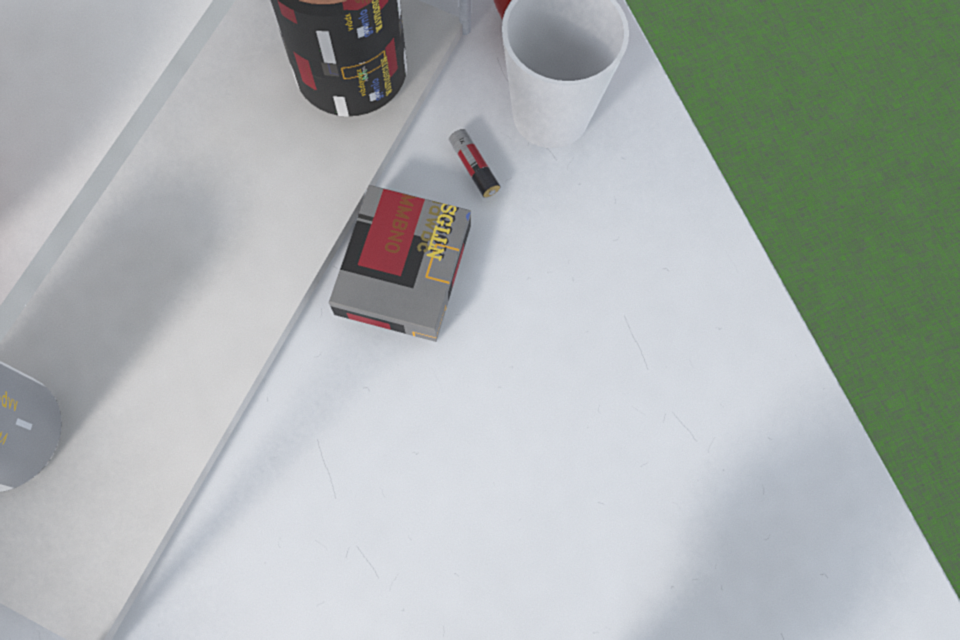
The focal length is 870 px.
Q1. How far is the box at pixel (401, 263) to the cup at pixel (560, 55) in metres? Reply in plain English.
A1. Straight-line distance, the box at pixel (401, 263) to the cup at pixel (560, 55): 0.188 meters.

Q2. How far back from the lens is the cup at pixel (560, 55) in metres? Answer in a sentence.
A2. The cup at pixel (560, 55) lies at roughly 0.609 meters from the camera.

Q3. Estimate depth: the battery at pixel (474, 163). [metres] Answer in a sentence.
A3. The distance between the camera and the battery at pixel (474, 163) comes out to 0.602 meters.

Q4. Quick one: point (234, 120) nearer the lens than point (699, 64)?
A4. Yes

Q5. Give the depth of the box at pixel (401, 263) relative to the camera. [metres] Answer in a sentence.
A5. The distance between the lens and the box at pixel (401, 263) is 0.564 meters.

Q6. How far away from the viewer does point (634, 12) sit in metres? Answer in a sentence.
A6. Point (634, 12) has a depth from the camera of 1.581 meters.

